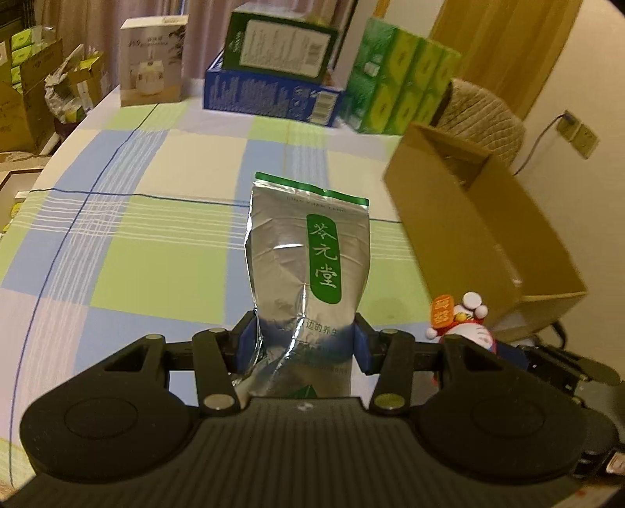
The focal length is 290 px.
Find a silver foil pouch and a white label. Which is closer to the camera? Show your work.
Silver foil pouch: at (307, 240), depth ~ 15.5 cm
White label: at (276, 46), depth ~ 44.7 cm
Depths: 15.5 < 44.7
Closer: silver foil pouch
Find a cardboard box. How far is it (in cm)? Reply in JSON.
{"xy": [478, 233], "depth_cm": 28.1}
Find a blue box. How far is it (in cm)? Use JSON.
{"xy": [229, 90], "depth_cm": 50.6}
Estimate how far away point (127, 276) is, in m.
0.28
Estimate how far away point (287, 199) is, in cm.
17.4
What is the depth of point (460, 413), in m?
0.05
